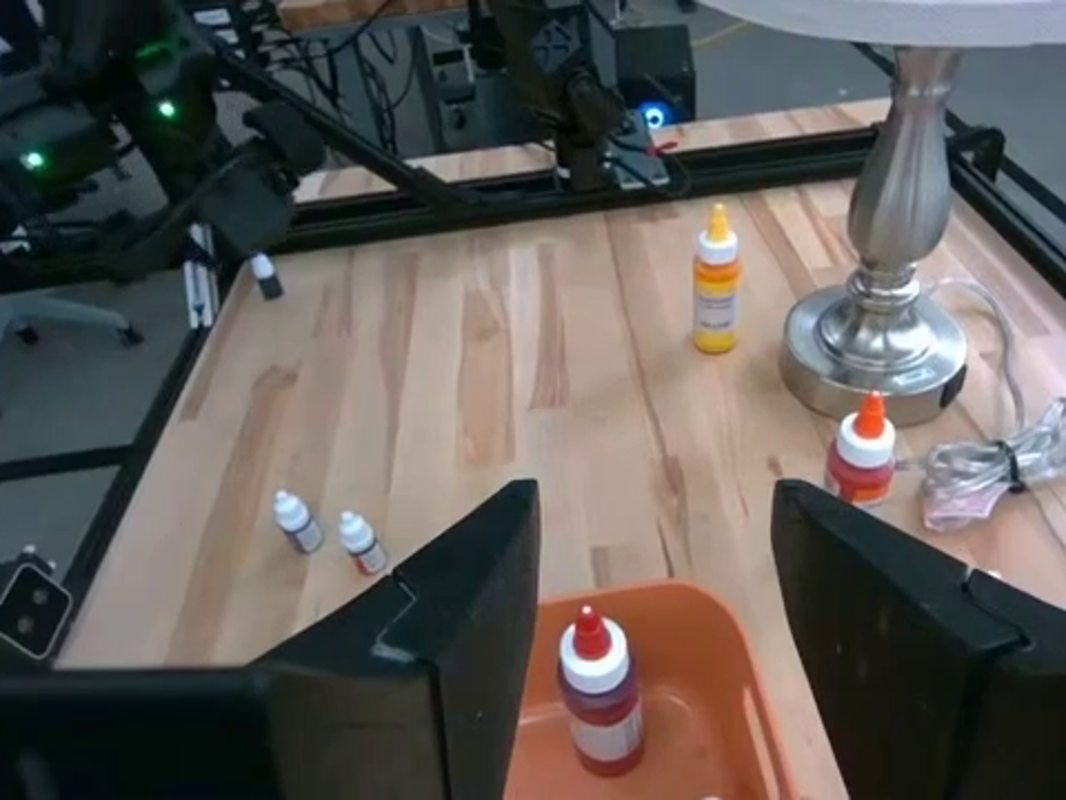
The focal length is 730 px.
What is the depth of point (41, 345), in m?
2.127
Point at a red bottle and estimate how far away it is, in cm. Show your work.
Location: (598, 678)
Endpoints: (565, 699), (639, 682)
Size in pixels = √((639 - 565)² + (699 - 682)²) = 76 px
True size ≈ 3.1 cm
Distance = focal length × true size / size in pixels = 730 × 3.1 / 76 = 29.8 cm
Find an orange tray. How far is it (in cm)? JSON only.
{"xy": [711, 741], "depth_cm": 34.8}
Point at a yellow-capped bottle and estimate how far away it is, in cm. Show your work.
Location: (718, 258)
Endpoints: (714, 352), (721, 206)
Size in pixels = √((721 - 714)² + (352 - 206)²) = 146 px
True size ≈ 11.2 cm
Distance = focal length × true size / size in pixels = 730 × 11.2 / 146 = 56.0 cm
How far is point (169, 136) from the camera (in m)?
0.490
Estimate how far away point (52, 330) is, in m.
2.185
